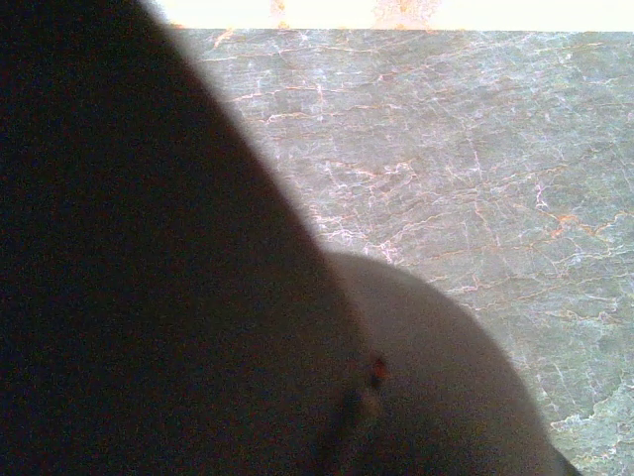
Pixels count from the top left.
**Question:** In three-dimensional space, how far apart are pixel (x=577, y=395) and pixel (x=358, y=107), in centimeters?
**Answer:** 30.6 centimeters

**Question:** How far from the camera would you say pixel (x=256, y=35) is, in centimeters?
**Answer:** 46.9 centimeters

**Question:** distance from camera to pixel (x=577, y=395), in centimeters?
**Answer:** 25.5 centimeters

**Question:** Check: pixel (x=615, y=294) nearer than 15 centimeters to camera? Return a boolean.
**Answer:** false

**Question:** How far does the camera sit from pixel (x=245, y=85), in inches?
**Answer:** 16.7 inches

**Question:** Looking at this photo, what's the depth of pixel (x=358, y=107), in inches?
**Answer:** 15.6 inches

